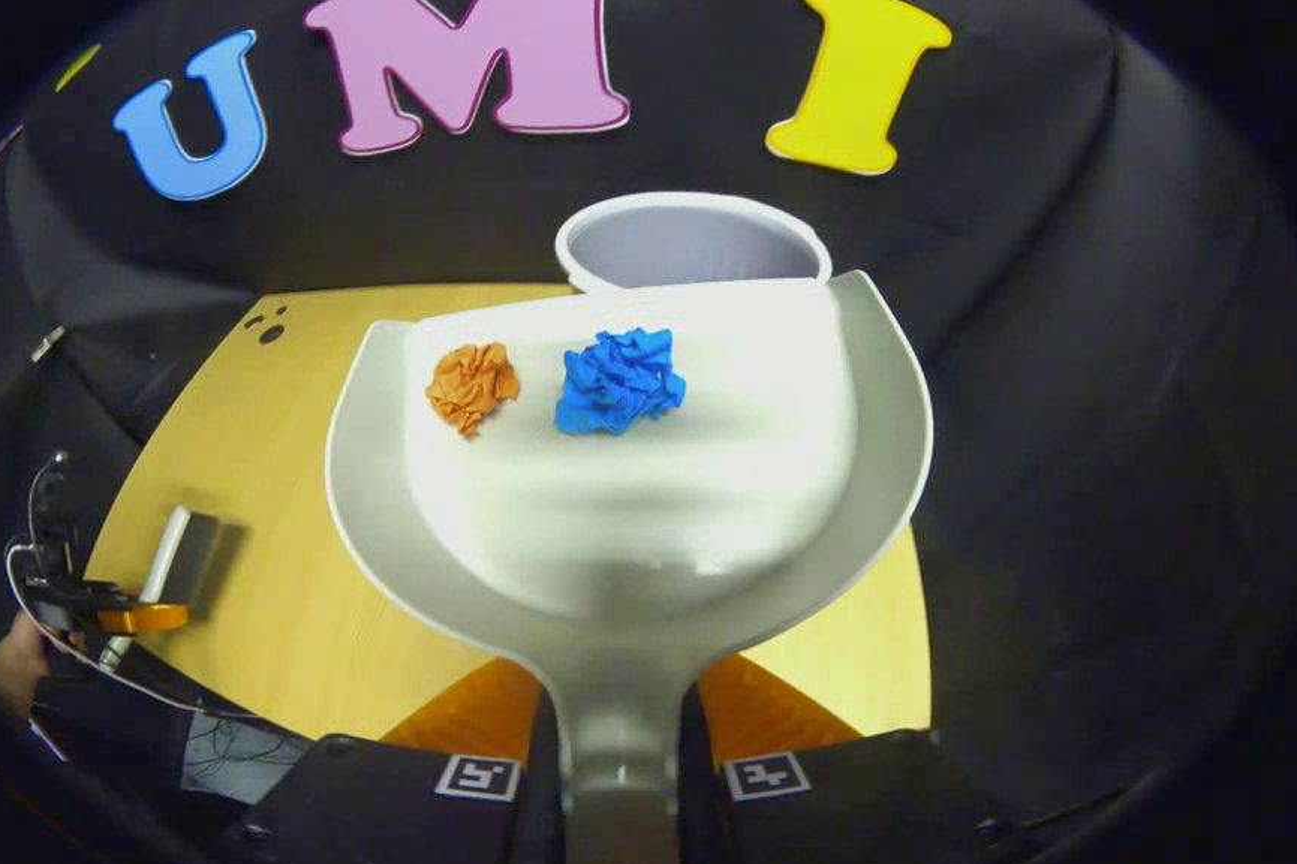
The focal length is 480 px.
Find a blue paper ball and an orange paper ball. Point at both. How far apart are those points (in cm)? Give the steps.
Blue paper ball: at (620, 381), depth: about 16.8 cm
Orange paper ball: at (471, 385), depth: about 17.7 cm
Difference in the image plane: about 5.7 cm
Depth difference = 17.7 - 16.8 = 0.9 cm
Straight-line distance = sqrt(difference in the image plane^2 + depth difference^2) = sqrt(5.7^2 + 0.9^2) = 5.8 cm
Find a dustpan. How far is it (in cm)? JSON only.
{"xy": [629, 538], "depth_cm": 15.2}
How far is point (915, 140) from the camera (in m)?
0.297
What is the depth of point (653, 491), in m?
0.157
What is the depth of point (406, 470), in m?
0.171
